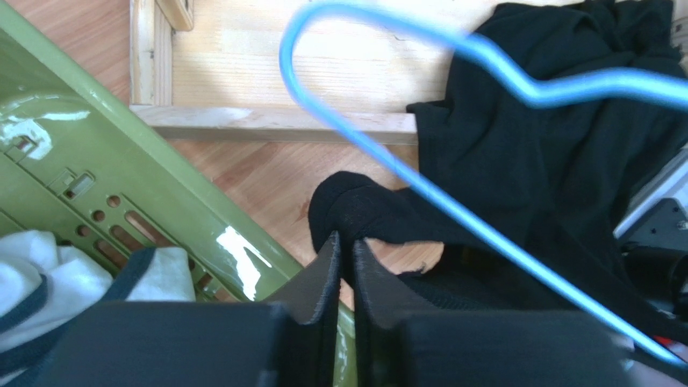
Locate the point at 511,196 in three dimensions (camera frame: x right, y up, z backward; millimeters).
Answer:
(143, 0, -305)

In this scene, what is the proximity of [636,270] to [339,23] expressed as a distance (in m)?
0.384

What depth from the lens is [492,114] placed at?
30.2 cm

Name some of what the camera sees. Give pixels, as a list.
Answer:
- blue hanger (597, 85)

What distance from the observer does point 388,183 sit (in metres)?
0.341

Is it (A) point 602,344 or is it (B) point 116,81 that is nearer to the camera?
(A) point 602,344

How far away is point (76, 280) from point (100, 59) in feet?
0.616

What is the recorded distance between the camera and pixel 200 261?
0.290 m

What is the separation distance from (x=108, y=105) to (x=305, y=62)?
209 mm

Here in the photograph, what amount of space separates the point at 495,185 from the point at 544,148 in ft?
0.206

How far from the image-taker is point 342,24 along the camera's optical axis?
1.086 feet

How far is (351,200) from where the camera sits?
158 mm

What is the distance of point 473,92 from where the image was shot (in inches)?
12.01

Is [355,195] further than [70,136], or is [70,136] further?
[70,136]

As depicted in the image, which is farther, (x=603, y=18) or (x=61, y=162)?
(x=603, y=18)

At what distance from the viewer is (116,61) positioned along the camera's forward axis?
29.7cm

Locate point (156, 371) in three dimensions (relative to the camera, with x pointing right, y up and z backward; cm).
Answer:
(-1.7, -1.5, -3.0)

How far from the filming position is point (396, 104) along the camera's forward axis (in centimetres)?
34.0
